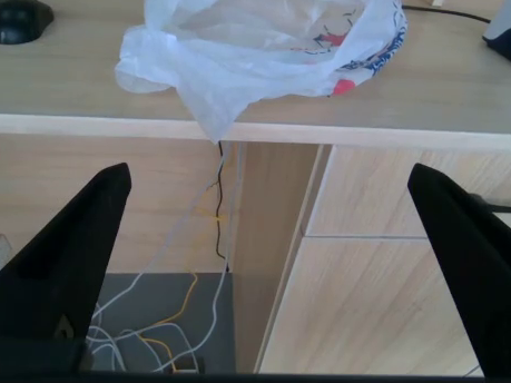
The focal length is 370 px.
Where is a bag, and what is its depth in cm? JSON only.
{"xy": [308, 38], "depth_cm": 42.8}
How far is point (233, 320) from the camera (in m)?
1.090
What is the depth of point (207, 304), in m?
1.116
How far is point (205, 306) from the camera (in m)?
1.113
